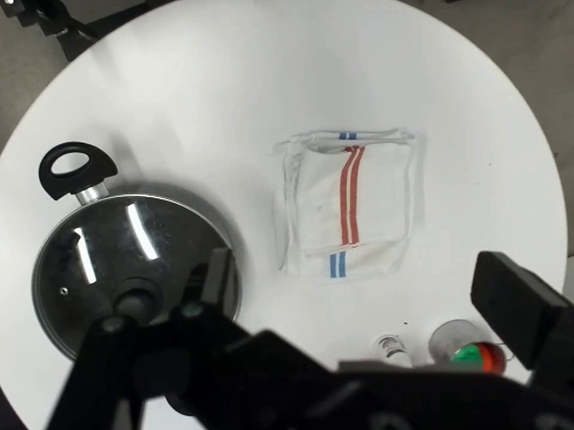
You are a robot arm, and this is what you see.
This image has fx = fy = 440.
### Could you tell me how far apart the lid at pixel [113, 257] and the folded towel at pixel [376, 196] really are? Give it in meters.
~0.35 m

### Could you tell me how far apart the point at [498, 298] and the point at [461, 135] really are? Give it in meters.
~0.53 m

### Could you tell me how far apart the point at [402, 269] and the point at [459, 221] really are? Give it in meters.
~0.11 m

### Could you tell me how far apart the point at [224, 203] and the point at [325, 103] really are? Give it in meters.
~0.20 m

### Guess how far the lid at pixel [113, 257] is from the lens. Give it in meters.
~0.52 m

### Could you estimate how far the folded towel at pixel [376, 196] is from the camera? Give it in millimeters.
~600 mm

